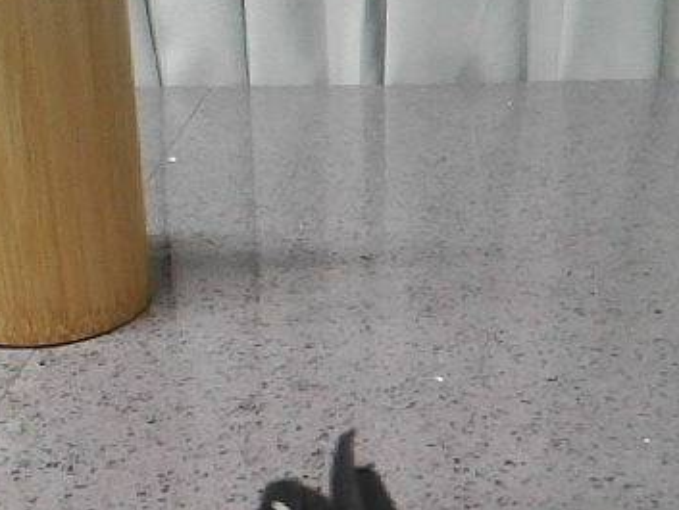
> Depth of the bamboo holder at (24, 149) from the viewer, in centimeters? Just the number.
32.3
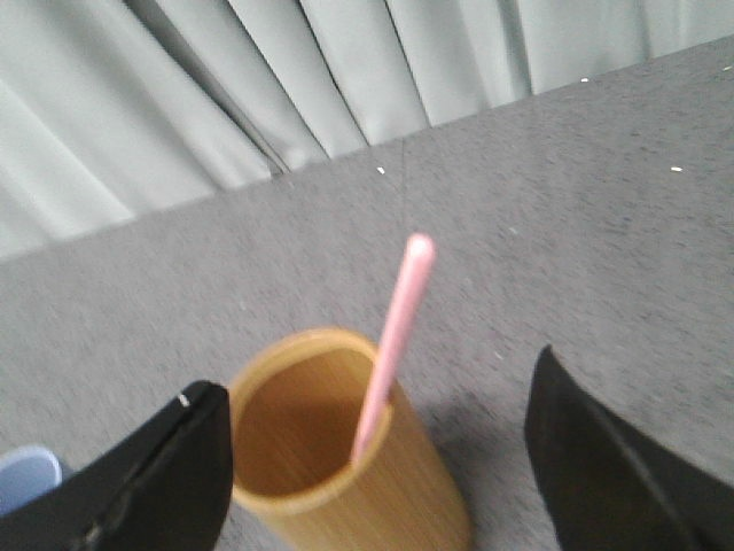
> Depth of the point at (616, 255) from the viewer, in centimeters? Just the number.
39.9
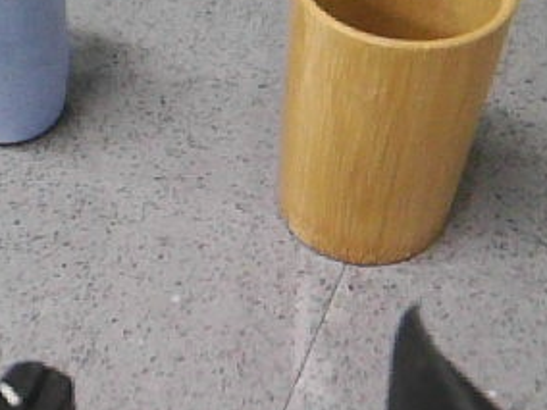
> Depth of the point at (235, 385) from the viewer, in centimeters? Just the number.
38.7
